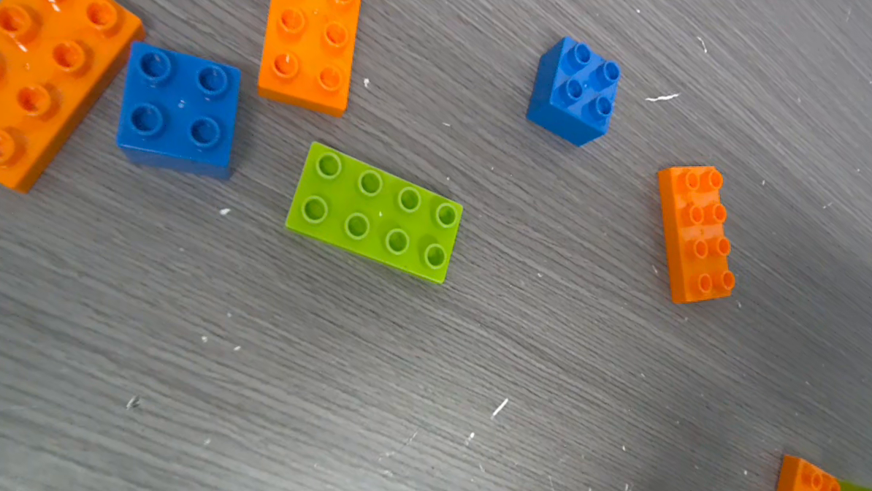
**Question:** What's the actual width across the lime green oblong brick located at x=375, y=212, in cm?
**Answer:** Somewhere near 3.1 cm.

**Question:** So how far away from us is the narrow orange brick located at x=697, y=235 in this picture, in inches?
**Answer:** Roughly 9.7 in from the viewpoint.

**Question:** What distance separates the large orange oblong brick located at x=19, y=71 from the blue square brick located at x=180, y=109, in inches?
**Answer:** ~1.8 in

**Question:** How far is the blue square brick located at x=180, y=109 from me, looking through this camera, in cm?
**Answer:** It's 15.2 cm away.

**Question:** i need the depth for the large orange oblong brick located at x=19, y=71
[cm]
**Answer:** The large orange oblong brick located at x=19, y=71 sits about 14.5 cm away.

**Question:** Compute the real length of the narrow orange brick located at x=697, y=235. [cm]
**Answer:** 6.2 cm end to end.

